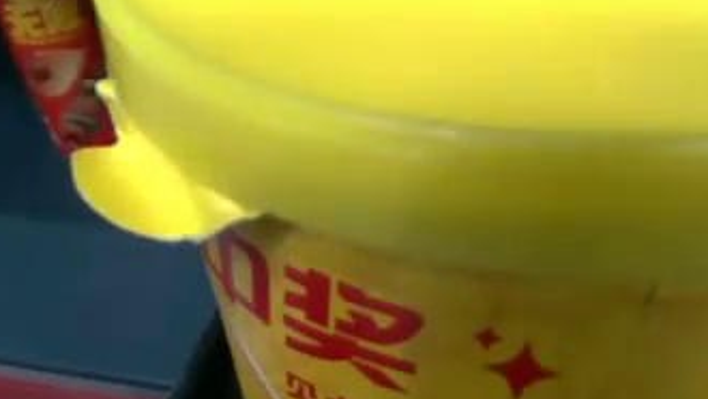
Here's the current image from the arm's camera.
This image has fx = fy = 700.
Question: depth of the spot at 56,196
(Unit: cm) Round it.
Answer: ~56 centimeters

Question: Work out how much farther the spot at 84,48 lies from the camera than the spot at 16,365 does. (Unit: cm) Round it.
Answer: ~9 centimeters

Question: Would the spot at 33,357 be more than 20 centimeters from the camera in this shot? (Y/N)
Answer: Y

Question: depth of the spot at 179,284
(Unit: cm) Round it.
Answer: ~49 centimeters

